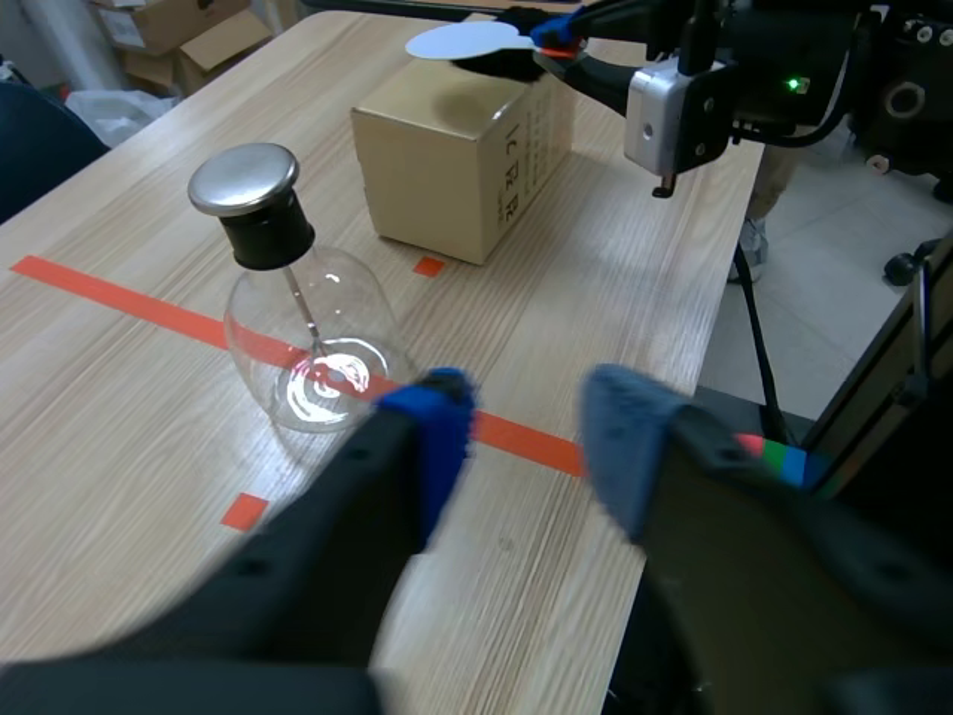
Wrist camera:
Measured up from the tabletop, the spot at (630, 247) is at 0.0 cm.
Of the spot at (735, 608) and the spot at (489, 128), the spot at (489, 128) is lower.
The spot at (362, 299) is 7.3 cm above the tabletop.
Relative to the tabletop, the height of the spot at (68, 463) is 0.0 cm.
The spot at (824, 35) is 17.2 cm above the tabletop.
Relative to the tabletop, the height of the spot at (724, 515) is 20.2 cm.
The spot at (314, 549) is 21.4 cm above the tabletop.
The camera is 29.2 cm above the tabletop.
